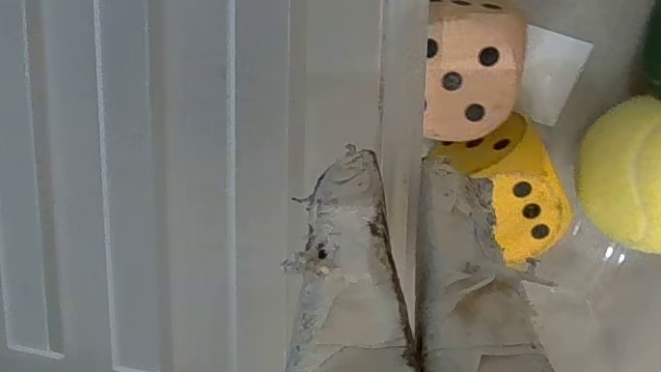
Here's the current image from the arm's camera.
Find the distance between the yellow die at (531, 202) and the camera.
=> Estimated at 0.251 m.
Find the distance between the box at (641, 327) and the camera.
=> Estimated at 0.316 m.
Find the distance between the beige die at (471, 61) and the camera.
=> Estimated at 0.228 m.
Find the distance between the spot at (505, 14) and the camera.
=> Estimated at 0.229 m.
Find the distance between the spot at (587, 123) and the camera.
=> Estimated at 0.290 m.
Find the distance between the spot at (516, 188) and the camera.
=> Estimated at 0.249 m.
